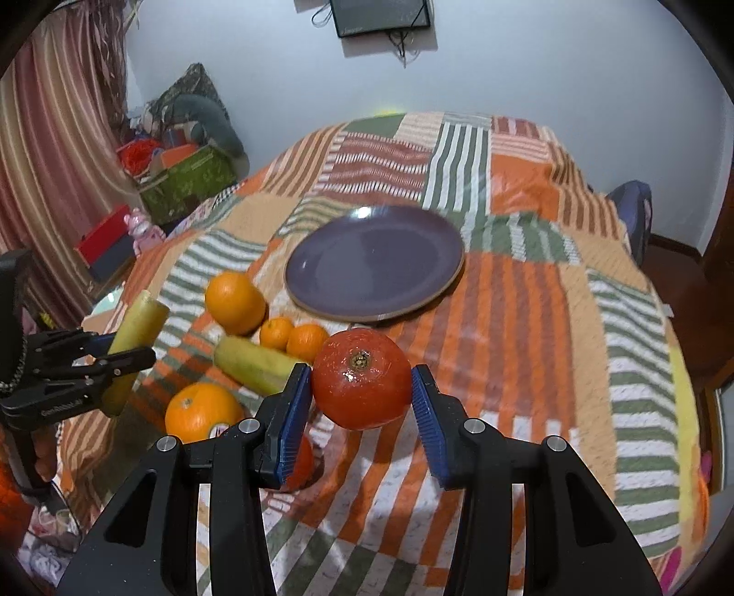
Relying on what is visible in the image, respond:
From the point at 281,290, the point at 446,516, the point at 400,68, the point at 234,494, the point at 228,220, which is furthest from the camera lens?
the point at 400,68

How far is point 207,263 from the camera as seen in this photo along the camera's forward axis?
1.225 feet

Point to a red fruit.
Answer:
(301,461)

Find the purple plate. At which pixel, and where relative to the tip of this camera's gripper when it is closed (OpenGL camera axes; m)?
[374,268], offset (0.016, 0.073, -0.165)

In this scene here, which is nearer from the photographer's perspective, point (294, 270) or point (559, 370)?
point (559, 370)

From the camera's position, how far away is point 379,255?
30.7 centimetres

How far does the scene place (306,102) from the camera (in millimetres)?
1129

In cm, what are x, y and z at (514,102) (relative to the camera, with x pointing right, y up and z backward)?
(68.1, 87.5, -85.9)

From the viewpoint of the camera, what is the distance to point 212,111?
112.6 centimetres

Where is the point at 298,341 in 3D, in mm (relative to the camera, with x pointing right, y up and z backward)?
(-45, -28, -210)

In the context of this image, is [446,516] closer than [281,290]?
Yes

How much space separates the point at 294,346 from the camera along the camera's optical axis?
0.209m

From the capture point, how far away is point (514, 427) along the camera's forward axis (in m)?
0.149

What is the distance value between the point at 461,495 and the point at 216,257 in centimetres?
41.3

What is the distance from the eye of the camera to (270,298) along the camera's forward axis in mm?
299

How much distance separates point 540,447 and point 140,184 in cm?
185.8

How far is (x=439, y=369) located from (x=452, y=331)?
0.132 ft

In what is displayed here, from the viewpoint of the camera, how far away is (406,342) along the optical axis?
21.7 cm

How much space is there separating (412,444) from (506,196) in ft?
1.199

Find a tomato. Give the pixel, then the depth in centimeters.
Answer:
[362,378], 10.3 centimeters
